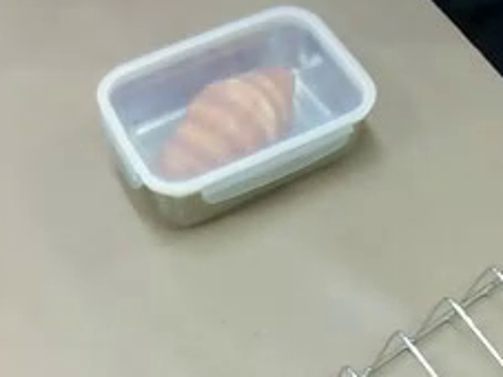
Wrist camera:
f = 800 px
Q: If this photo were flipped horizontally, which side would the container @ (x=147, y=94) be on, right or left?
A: Right.
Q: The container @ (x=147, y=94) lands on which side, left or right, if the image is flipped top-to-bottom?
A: Left.
